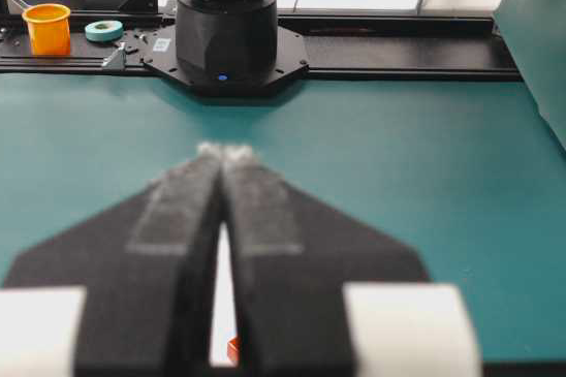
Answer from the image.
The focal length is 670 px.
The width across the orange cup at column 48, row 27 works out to 51 millimetres.
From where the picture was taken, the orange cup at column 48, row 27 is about 846 millimetres away.
